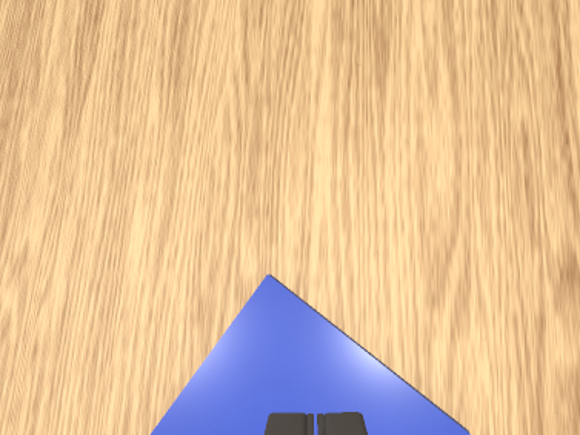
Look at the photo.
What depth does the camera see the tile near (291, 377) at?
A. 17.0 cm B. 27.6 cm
A. 17.0 cm

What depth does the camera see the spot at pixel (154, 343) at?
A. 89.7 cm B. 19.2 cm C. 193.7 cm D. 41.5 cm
B. 19.2 cm

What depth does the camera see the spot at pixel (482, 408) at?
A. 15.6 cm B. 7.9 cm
A. 15.6 cm

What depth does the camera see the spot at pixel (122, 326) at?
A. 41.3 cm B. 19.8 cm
B. 19.8 cm

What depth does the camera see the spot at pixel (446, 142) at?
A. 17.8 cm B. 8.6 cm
A. 17.8 cm

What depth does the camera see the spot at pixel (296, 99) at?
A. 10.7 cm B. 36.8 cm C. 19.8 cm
C. 19.8 cm

